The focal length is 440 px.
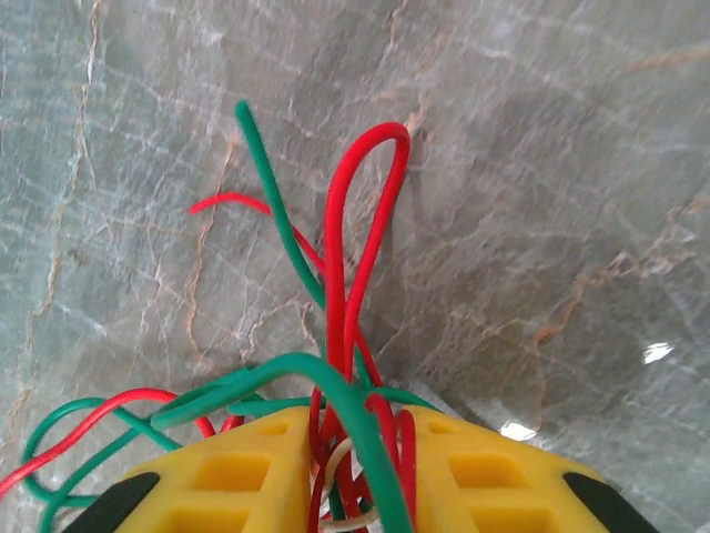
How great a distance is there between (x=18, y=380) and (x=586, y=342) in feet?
0.624

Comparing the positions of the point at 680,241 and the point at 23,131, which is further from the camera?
the point at 23,131

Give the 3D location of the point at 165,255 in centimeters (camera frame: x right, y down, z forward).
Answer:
(-5.4, -0.2, 12.1)

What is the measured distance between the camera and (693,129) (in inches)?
2.90

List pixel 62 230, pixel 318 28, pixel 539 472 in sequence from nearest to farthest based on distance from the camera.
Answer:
pixel 539 472, pixel 318 28, pixel 62 230

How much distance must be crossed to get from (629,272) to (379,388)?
0.059m

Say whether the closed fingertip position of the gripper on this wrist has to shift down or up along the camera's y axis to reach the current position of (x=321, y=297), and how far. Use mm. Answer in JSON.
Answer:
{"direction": "up", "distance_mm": 27}

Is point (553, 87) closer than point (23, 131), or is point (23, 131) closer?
point (553, 87)

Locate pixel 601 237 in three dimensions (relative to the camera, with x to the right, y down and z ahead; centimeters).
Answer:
(4.6, -0.5, 8.2)

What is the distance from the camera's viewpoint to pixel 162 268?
4.82 inches

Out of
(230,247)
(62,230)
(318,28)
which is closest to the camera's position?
(318,28)

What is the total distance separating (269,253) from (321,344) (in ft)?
0.087

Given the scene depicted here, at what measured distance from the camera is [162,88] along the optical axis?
0.356 ft

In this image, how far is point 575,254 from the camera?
0.278 ft

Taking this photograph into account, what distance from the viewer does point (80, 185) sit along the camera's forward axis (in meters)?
0.126

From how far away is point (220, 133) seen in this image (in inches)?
4.16

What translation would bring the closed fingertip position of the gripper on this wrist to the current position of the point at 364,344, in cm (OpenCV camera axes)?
(0.1, -1.6, 1.1)

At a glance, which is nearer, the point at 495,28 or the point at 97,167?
the point at 495,28

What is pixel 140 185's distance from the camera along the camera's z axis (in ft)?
0.388

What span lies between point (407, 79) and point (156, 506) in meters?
0.084

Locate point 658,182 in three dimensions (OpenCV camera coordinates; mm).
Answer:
(54, -14, 77)

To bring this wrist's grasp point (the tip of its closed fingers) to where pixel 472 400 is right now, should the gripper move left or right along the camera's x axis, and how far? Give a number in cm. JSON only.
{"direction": "right", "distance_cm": 2.6}

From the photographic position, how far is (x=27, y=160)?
13.1 cm

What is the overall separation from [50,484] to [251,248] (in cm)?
14.4

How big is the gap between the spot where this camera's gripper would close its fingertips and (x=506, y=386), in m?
0.033

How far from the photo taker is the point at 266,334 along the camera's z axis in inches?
4.54
